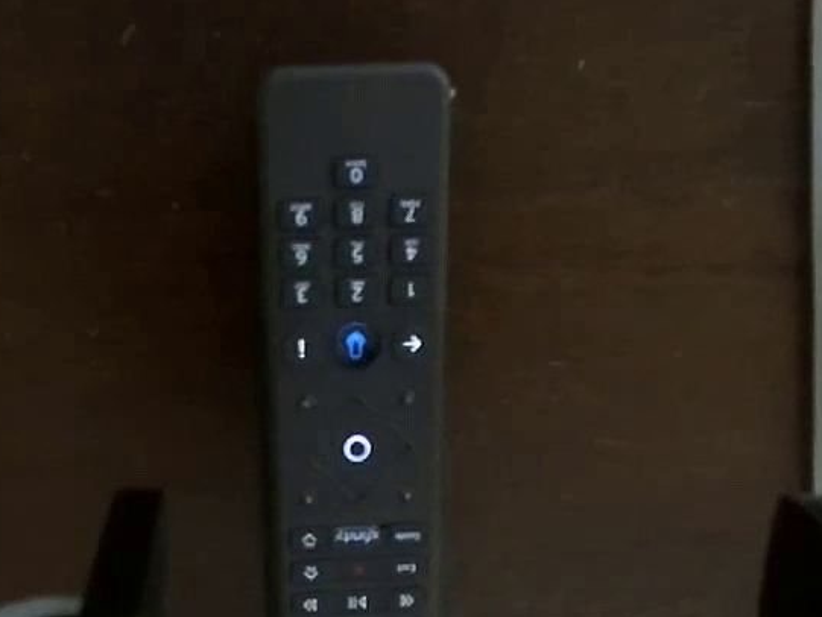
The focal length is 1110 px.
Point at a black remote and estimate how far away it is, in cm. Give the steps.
Pixel: (348, 117)
Edges: (268, 392), (441, 392)
Apparent size = 441 - 268 = 173 px
True size ~ 4.3 cm
Distance from the camera = focal length * true size / apparent size = 1110 * 4.3 / 173 = 27.6 cm
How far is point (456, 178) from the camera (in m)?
0.29
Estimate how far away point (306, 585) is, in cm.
28.8
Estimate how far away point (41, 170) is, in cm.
28.3
